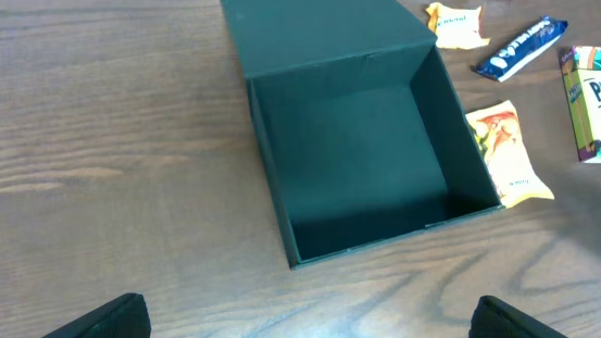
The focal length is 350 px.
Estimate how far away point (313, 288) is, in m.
0.363
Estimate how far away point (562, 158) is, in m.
0.427
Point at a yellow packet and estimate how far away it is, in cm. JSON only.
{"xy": [493, 122], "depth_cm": 40.6}
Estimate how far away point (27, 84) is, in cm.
39.0
